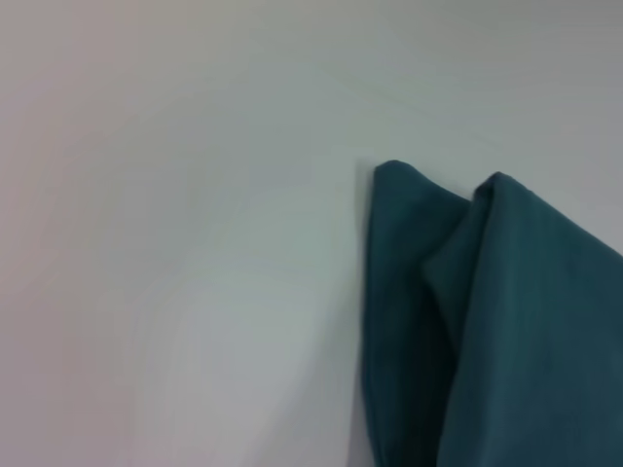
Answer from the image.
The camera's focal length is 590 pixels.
[INFO] camera-to-point <501, 91> distance: 452 millimeters.
[INFO] depth to point <211, 39>: 343 millimeters.
[INFO] measured distance point <417, 55> to point <506, 423>: 274 millimeters.
[INFO] point <231, 94> distance to camera: 320 millimeters.
[INFO] point <617, 378> camera depth: 306 millimeters.
